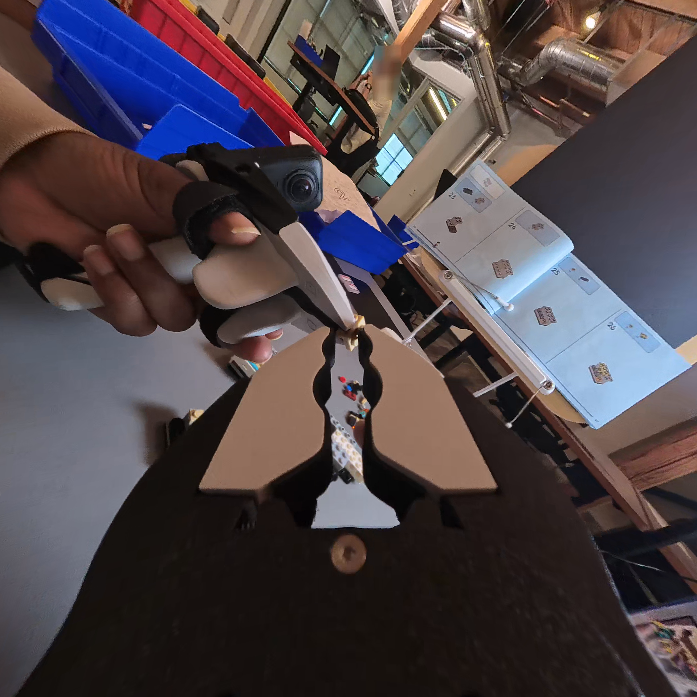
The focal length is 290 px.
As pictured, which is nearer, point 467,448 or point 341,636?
point 341,636

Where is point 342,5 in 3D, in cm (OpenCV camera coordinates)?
(-10.8, -582.5, 497.4)

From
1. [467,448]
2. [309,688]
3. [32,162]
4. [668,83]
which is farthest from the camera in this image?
[668,83]

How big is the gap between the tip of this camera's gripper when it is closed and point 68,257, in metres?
0.147

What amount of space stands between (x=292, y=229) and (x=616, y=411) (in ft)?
1.427

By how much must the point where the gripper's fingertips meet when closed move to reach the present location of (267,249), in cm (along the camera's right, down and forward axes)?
(-3.9, -3.9, -0.4)

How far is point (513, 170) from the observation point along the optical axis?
16.08 inches

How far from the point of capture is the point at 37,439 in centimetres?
14.2

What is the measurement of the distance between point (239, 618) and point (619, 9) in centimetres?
489.4

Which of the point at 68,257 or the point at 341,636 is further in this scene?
the point at 68,257

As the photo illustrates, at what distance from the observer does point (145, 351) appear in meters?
0.208

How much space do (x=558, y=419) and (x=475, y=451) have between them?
1.626 meters

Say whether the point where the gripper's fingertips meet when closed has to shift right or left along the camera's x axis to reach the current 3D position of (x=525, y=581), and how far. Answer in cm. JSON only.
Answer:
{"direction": "right", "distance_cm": 2.8}

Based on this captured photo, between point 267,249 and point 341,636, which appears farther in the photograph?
point 267,249

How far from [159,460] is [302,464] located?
3.4cm

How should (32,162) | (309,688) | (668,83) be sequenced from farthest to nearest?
(668,83), (32,162), (309,688)

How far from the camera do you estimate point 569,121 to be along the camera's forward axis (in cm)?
363.1

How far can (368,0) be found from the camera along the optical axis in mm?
4676

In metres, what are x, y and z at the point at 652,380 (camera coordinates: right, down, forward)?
(0.364, 0.039, 0.350)

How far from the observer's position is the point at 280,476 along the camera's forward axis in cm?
6.6

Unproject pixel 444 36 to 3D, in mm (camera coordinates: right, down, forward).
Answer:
(1215, -3937, 3685)

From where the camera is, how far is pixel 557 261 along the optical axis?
379 millimetres

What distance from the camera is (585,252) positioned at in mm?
376

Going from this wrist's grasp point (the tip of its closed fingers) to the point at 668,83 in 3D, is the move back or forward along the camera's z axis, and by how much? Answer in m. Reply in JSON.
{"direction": "forward", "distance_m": 0.220}

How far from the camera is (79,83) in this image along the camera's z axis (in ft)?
1.014

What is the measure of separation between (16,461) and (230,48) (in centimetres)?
103.9

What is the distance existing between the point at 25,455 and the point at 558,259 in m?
0.511
